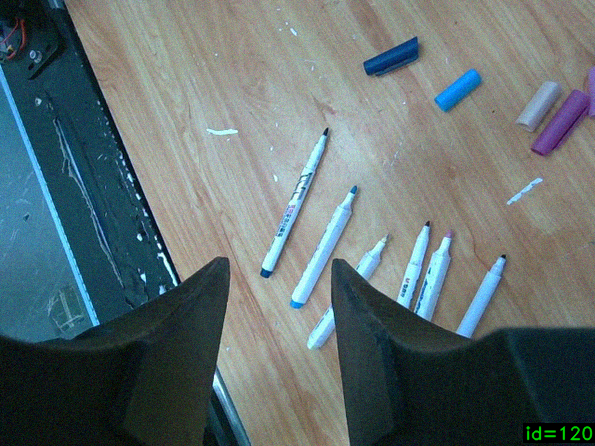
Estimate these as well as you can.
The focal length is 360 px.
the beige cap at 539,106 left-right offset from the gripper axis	Right by 6.5 inches.
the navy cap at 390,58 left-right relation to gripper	Right.
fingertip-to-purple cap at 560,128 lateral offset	Right by 6.9 inches.
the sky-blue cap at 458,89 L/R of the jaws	Right.
